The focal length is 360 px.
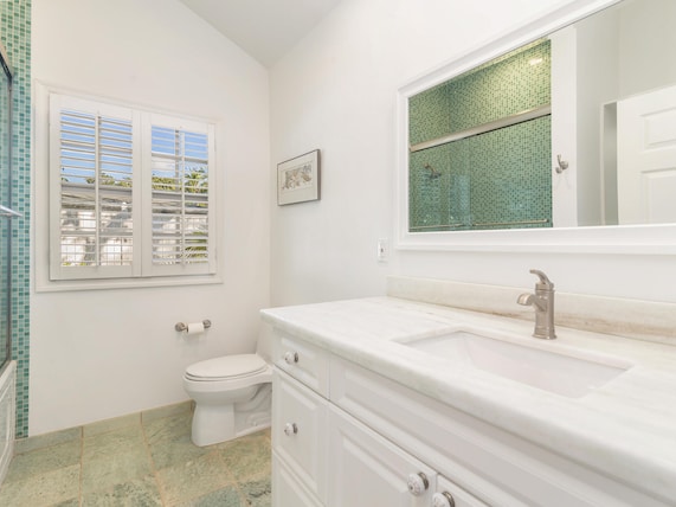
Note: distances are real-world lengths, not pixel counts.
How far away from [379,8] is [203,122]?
138 centimetres

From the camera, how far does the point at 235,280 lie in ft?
8.58

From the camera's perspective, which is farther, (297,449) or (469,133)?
(469,133)

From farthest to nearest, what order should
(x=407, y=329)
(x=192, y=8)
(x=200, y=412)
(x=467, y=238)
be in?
(x=192, y=8), (x=200, y=412), (x=467, y=238), (x=407, y=329)

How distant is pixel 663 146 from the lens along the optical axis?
897mm

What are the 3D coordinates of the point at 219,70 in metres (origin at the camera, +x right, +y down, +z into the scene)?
(-0.84, -1.30, 2.55)

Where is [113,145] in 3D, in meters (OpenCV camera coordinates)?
(-1.37, -0.66, 2.19)

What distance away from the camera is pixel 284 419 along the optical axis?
1220 mm

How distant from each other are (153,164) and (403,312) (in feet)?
6.30

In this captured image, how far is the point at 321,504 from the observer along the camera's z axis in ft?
3.30

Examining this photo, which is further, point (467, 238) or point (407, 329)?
point (467, 238)

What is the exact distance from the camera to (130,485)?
1.71 meters

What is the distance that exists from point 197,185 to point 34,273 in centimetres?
102

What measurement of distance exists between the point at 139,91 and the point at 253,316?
65.7 inches

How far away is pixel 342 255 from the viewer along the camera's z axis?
6.57 ft

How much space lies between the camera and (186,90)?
2428 millimetres

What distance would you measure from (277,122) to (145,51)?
3.00 ft

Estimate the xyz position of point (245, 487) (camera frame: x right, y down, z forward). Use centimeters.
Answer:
(-44, 111, 170)

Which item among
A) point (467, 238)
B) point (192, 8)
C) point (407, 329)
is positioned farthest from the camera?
point (192, 8)

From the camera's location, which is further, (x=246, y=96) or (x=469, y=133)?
(x=246, y=96)

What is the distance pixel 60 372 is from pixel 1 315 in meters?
0.44

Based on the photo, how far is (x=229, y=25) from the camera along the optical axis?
96.2 inches

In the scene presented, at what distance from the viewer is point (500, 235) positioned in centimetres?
125
